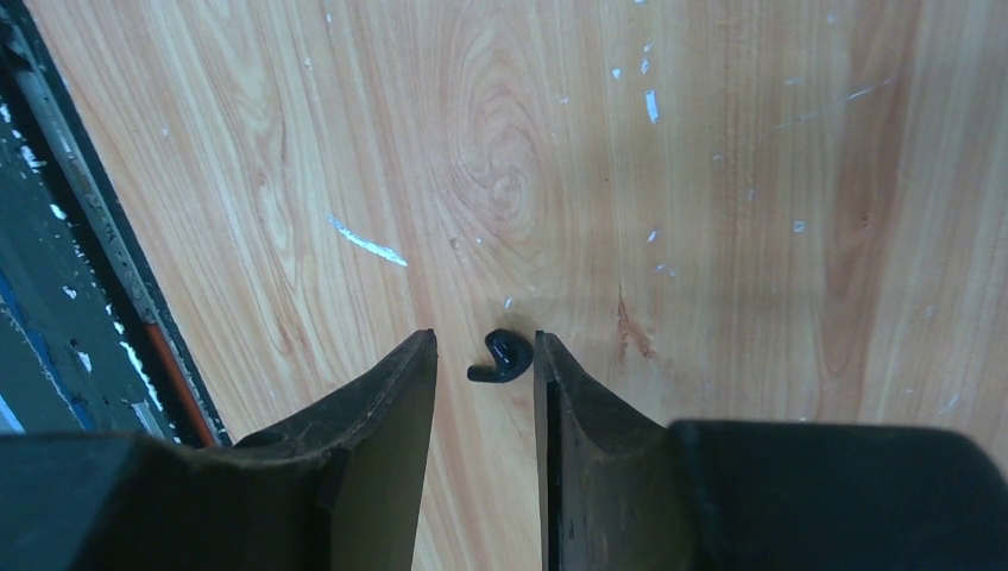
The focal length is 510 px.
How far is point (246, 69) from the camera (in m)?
0.169
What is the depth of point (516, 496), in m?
0.223
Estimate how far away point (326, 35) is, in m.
0.157
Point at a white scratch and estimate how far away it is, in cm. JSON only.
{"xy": [379, 250], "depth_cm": 18.6}
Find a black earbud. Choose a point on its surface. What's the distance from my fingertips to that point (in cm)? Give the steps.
Where the fingertips would meet: pixel (478, 344), depth: about 14.9 cm
Black earbud: pixel (509, 345), depth: about 18.4 cm
Ahead = object depth - fingertip depth = 18.4 - 14.9 = 3.5 cm
Right of the fingertips: about 1.0 cm
Down from the fingertips: about 0.5 cm
Distance = sqrt(ahead^2 + right^2 + down^2) = sqrt(3.5^2 + 1.0^2 + 0.5^2) = 3.7 cm
